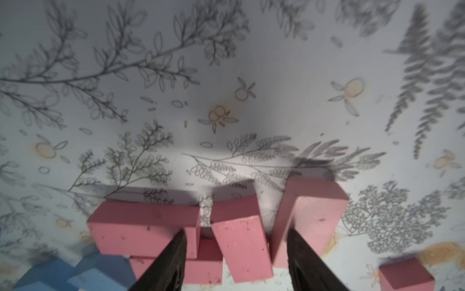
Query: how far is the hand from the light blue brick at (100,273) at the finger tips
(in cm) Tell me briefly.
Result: Distance is 10 centimetres.
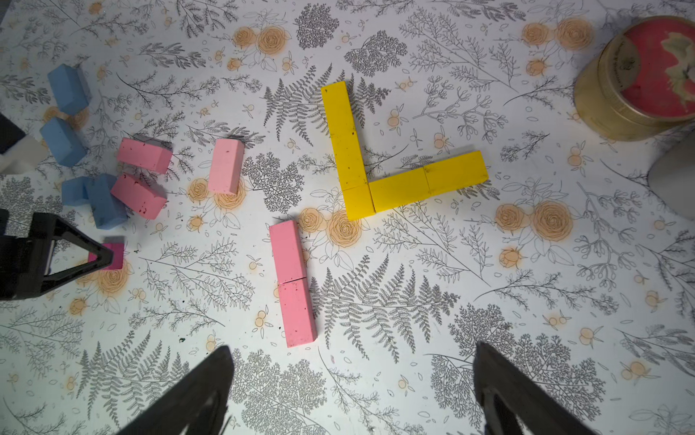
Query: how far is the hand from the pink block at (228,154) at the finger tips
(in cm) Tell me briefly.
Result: Distance is 27 centimetres.
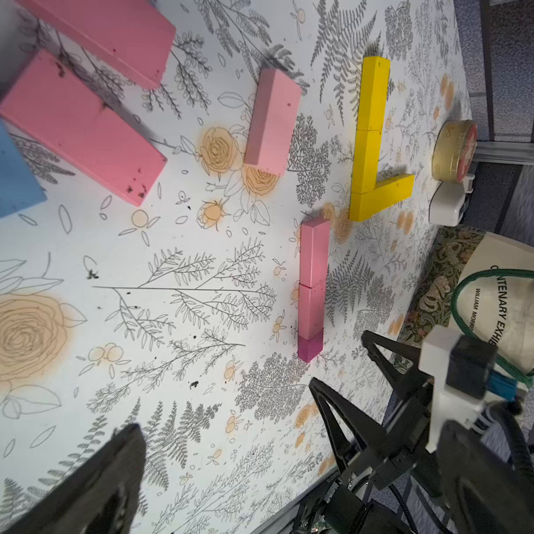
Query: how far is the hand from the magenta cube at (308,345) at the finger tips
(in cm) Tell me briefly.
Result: Distance is 24 centimetres.
